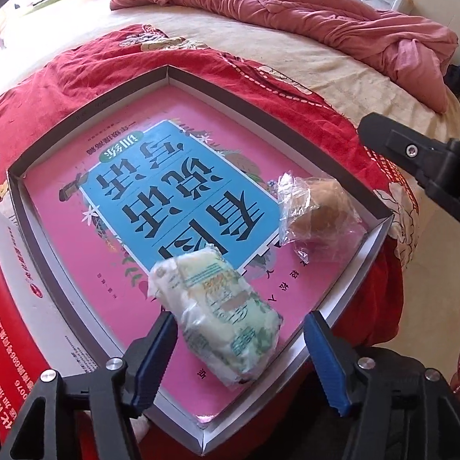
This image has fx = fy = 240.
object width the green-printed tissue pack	1.9 inches
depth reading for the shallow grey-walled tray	7.7 inches
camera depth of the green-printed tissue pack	4.8 inches
